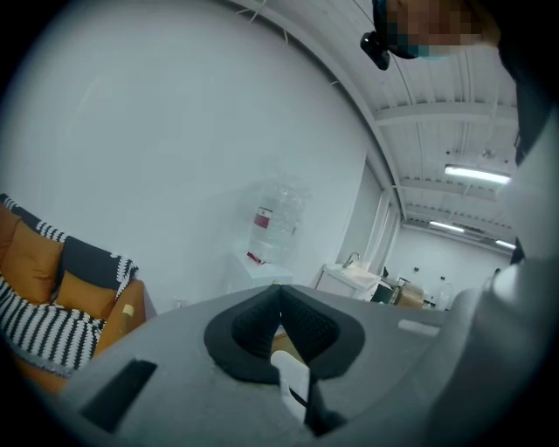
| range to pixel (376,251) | 289 centimetres |
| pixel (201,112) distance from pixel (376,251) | 397 centimetres |
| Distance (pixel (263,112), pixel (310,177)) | 62 centimetres |
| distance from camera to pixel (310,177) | 107 centimetres |
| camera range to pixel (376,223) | 279 centimetres |
